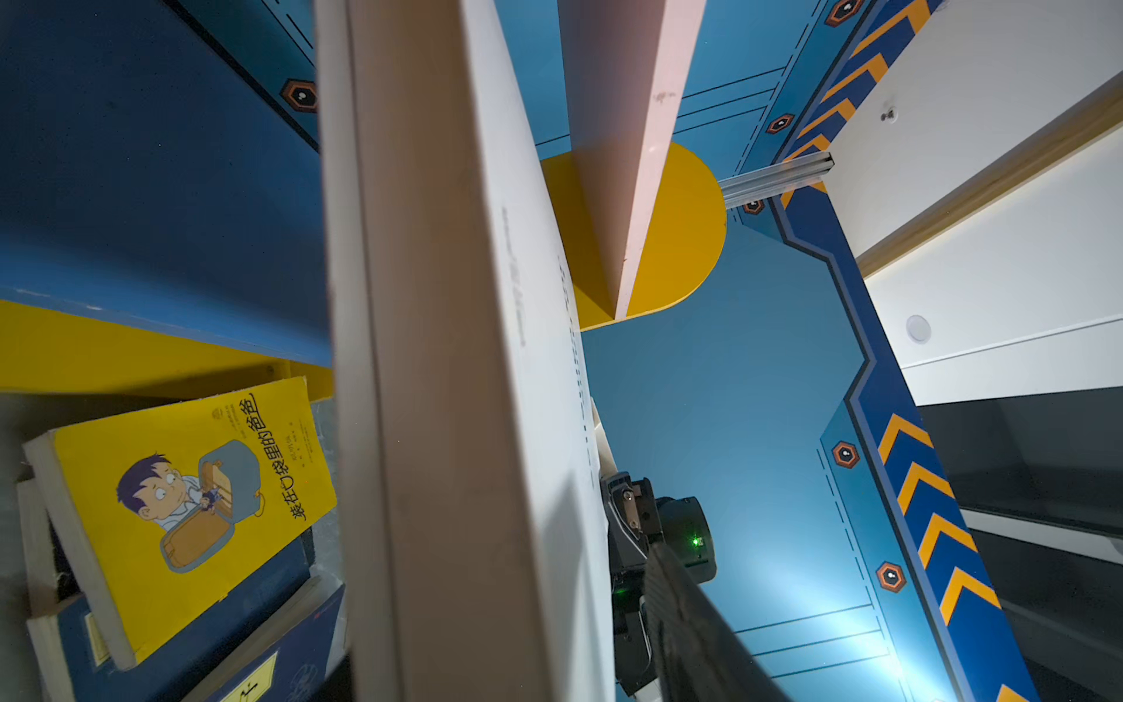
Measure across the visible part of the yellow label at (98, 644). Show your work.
True size ~ 3.0 cm
Edge pixels: (91, 613), (103, 663)
Size in pixels = sqrt((103 - 91)**2 + (663 - 613)**2) = 51 px
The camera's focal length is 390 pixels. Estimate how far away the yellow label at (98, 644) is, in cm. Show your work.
Distance = focal length * true size / size in pixels = 390 * 3.0 / 51 = 22.9 cm
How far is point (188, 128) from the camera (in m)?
0.24
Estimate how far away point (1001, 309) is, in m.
1.60
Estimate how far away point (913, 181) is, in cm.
180.2
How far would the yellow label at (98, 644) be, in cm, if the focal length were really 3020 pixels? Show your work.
Distance = focal length * true size / size in pixels = 3020 * 3.0 / 51 = 177.6 cm
